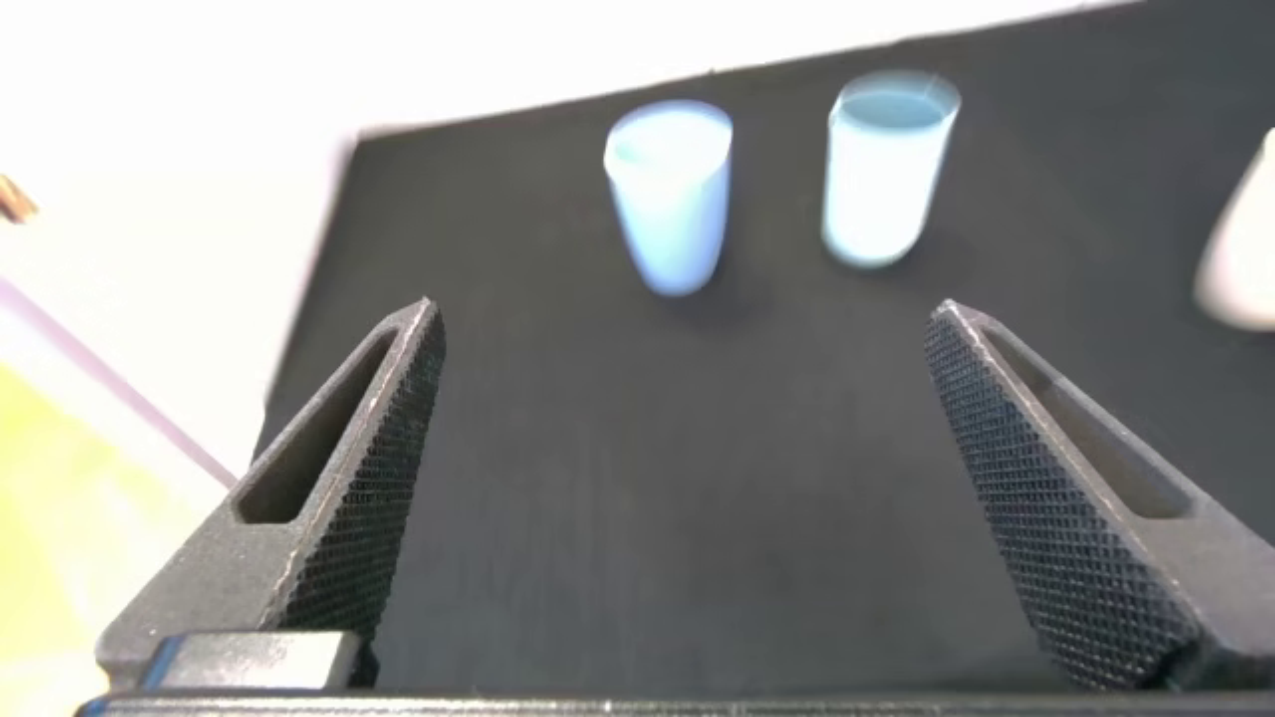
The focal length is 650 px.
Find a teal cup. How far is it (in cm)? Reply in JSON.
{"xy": [889, 168], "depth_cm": 38.4}
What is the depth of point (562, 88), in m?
0.69
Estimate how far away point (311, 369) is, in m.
0.47
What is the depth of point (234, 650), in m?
0.06
